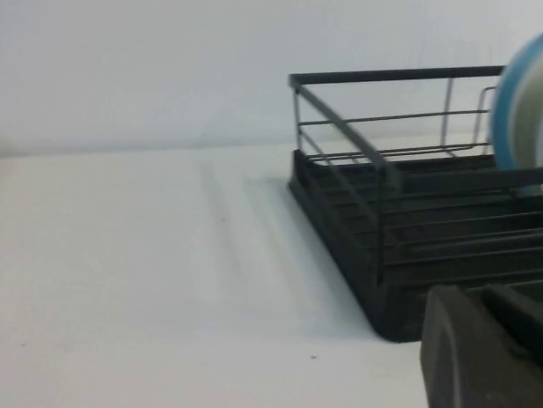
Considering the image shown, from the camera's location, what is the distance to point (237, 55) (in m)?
0.725

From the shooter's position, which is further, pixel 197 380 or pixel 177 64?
pixel 177 64

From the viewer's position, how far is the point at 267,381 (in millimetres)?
377

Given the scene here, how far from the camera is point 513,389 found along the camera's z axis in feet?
0.241

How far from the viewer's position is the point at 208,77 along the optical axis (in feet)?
2.406

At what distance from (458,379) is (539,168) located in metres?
0.328

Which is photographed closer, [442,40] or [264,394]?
[264,394]

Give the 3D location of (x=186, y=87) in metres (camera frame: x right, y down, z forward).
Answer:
(-0.117, -0.160, 0.736)

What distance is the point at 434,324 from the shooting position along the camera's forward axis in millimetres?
110

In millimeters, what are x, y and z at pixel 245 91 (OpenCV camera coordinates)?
(-36, -157, 747)

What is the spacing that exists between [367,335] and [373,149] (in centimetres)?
14.7

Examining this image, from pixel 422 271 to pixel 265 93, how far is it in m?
0.401

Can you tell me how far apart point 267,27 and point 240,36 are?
3.7 centimetres

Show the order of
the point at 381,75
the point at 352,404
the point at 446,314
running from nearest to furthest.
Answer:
the point at 446,314 < the point at 352,404 < the point at 381,75

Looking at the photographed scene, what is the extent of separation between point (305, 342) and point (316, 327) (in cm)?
2.0

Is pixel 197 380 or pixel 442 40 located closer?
pixel 197 380

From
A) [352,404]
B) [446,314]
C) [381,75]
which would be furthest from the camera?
[381,75]

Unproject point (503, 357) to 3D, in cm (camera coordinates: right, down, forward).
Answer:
(3.6, 2.4, 8.3)

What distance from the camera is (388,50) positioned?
739 millimetres

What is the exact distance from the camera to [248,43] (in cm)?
72.0

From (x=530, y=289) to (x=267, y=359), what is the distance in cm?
20.4

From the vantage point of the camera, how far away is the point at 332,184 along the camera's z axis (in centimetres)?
61.0

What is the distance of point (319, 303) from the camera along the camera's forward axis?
45.7 centimetres
